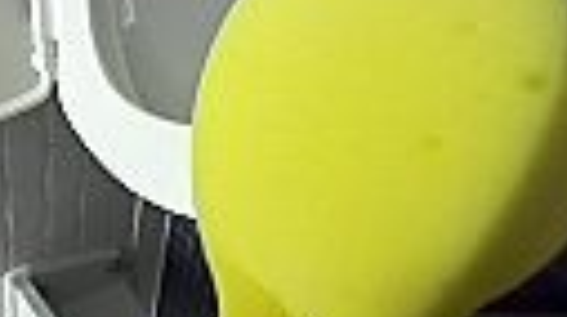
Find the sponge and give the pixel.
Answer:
(399, 140)

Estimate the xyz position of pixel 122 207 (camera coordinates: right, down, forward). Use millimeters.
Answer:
(-443, 136, 1057)

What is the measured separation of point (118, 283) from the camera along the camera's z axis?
3.666 feet

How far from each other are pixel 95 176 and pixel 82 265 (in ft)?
0.818

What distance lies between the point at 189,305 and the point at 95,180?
1.597ft

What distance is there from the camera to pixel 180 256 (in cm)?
116.7

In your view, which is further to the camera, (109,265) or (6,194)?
(109,265)

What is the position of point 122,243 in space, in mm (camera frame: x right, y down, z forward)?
(-467, 246, 1111)

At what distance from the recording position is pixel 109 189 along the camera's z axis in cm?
100.3

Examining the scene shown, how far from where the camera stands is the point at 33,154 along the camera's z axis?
822 millimetres

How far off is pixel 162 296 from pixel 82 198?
501 mm

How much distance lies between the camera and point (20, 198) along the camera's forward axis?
0.840m

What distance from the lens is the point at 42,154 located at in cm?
83.7

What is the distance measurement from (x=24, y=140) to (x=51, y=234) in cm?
26.4

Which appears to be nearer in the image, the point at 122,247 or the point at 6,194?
the point at 6,194

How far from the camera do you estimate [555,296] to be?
0.528 meters

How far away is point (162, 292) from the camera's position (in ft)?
4.206
